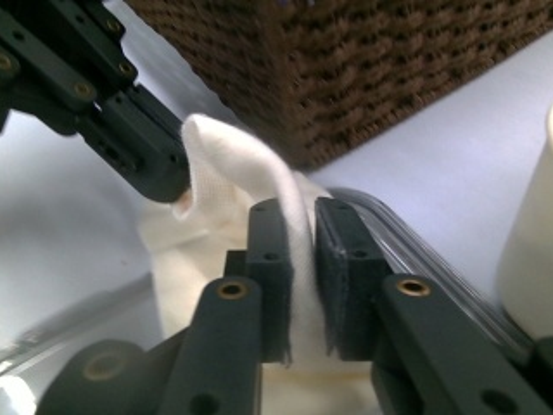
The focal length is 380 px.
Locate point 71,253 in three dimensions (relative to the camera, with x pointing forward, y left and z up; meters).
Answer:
(0.188, 0.105, -0.023)

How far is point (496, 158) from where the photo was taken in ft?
0.606

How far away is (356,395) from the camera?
3.77 inches

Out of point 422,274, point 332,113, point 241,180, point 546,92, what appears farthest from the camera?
point 546,92

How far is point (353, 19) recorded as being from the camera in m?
0.153

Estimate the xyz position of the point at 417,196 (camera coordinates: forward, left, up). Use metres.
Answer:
(0.177, -0.066, 0.005)

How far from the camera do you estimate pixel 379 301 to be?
69 mm

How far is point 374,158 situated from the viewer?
196 millimetres

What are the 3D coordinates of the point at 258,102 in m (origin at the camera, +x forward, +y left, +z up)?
(0.191, 0.009, 0.053)

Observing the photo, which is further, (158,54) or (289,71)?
(158,54)

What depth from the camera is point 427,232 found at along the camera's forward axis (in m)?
0.164

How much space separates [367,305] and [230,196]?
5.6 centimetres

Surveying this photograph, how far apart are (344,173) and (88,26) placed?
12.9 cm

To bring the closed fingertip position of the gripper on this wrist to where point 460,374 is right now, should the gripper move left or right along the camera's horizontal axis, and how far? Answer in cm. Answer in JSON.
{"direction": "right", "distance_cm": 1.8}

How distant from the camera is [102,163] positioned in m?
0.230

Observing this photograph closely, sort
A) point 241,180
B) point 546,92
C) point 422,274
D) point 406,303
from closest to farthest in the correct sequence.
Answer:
1. point 406,303
2. point 241,180
3. point 422,274
4. point 546,92

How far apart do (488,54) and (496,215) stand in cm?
10.8

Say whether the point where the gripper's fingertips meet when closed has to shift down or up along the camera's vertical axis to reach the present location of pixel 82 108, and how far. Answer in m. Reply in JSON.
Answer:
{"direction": "up", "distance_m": 0.041}

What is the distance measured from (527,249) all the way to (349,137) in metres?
0.102

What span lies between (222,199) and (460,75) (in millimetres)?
173

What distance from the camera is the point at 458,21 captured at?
188 mm

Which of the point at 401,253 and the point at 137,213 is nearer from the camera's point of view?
the point at 401,253

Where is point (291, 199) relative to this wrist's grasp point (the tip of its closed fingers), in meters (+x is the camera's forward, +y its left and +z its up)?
(-0.018, 0.002, 0.008)

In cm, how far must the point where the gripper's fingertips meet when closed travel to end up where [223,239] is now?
2.4

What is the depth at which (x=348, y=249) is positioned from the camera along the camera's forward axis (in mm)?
75

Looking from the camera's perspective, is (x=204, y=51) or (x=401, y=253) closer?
(x=401, y=253)
